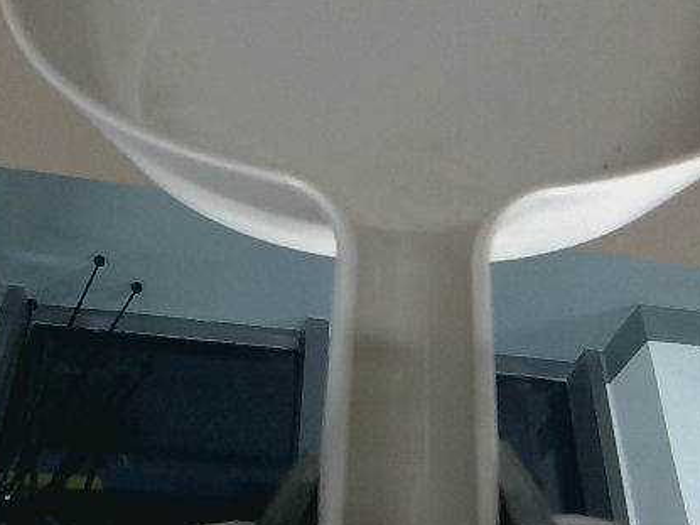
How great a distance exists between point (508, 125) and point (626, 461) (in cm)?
174.5

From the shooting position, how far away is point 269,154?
0.219 m

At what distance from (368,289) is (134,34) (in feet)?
0.398

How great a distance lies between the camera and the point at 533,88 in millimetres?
225

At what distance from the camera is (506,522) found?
0.120m

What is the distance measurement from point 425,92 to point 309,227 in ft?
0.248

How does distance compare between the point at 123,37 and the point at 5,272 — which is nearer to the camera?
the point at 123,37

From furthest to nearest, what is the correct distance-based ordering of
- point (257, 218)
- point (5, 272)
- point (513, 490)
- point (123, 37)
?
point (5, 272), point (123, 37), point (257, 218), point (513, 490)

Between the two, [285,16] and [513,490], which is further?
[285,16]

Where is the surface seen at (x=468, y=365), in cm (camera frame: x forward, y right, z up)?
(14.0, 2.1, -1.9)

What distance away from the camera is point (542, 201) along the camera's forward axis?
0.151m

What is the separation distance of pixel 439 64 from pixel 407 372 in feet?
0.379

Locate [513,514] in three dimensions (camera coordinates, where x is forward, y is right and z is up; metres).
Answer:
(0.118, 0.025, -0.039)

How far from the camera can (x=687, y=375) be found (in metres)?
1.752

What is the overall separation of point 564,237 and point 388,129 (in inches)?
2.70

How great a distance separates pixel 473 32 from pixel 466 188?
48mm

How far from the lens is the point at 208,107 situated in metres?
0.224

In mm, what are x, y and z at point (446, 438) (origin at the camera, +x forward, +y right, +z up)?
(134, 17, -31)

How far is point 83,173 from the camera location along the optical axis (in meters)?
0.605

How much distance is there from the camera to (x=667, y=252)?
2.160 ft

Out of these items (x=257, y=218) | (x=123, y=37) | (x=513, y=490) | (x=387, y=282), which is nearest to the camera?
(x=513, y=490)

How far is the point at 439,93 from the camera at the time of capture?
226mm

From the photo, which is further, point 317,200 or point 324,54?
point 324,54
